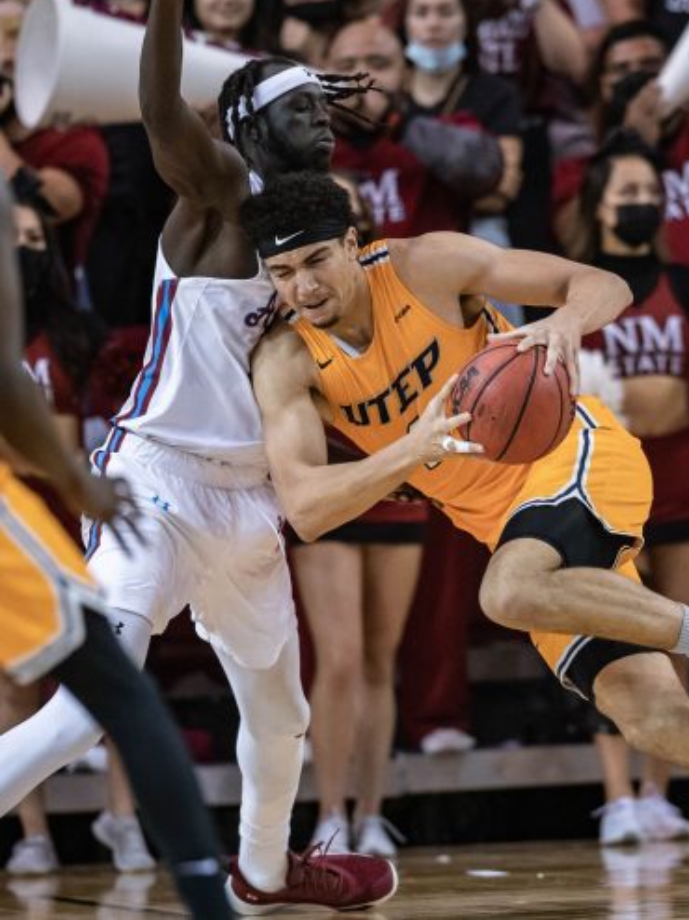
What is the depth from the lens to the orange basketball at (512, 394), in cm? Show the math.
Opposite edges: (512, 338), (512, 465)
Actual size across the view ≈ 28.4 cm
Apparent size = 465 − 338 = 127 px
Focal length ≈ 4240 px
Depth = focal length × actual size / apparent size = 4240 × 28.4 / 127 = 948.2 cm
